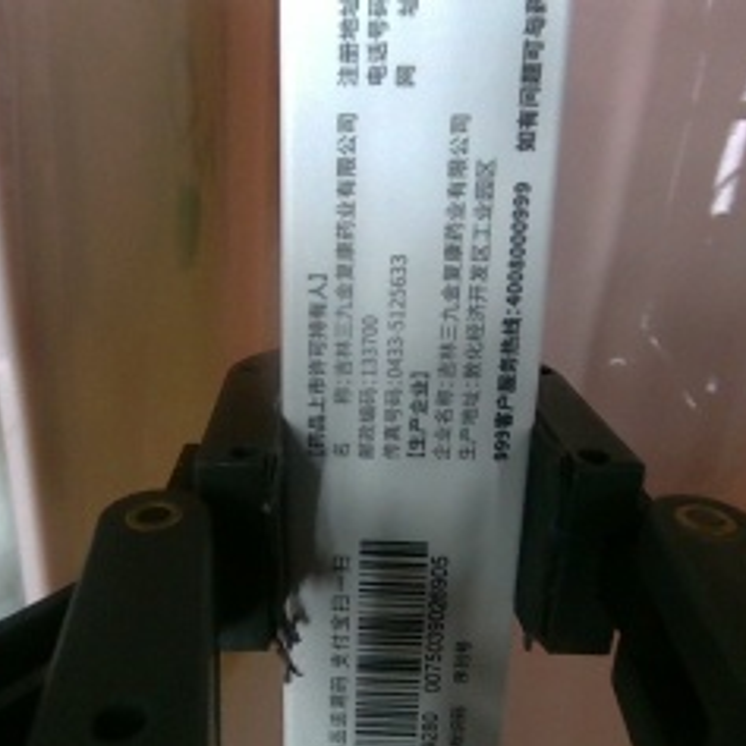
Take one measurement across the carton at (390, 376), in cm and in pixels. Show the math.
Physical size ≈ 3.1 cm
Edges: (281, 376), (540, 378)
Size in pixels = √((540 − 281)² + (378 − 376)²) = 259 px
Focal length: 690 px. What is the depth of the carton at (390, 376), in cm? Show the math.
Distance from the camera = focal length × physical size / size in pixels = 690 × 3.1 / 259 = 8.3 cm
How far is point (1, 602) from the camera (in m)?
0.31
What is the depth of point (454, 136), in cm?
7.4
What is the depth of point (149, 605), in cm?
5.9
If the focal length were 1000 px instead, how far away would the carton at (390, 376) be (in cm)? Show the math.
Distance from the camera = focal length × physical size / size in pixels = 1000 × 3.1 / 259 = 12.0 cm
